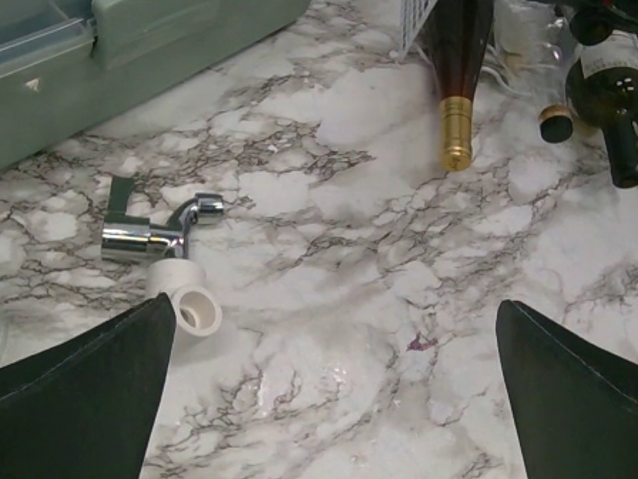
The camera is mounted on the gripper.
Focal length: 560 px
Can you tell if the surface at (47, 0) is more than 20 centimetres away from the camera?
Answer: yes
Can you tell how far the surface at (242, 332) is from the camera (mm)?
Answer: roughly 392 millimetres
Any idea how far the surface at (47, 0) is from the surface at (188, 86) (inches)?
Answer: roughly 6.7 inches
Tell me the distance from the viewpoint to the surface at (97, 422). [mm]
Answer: roughly 109 millimetres
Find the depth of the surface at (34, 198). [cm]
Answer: roughly 39.3 centimetres
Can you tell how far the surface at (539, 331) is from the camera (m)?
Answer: roughly 0.115 metres
